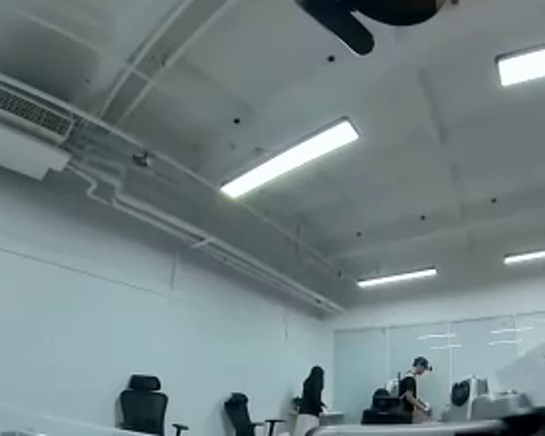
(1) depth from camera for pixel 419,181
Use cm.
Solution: About 397 cm.
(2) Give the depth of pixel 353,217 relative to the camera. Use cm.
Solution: 475 cm.
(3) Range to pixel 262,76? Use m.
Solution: Its depth is about 2.69 m.
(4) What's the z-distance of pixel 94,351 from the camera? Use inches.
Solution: 91 in.
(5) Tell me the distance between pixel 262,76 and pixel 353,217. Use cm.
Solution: roughly 271 cm
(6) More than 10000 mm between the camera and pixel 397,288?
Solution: nope
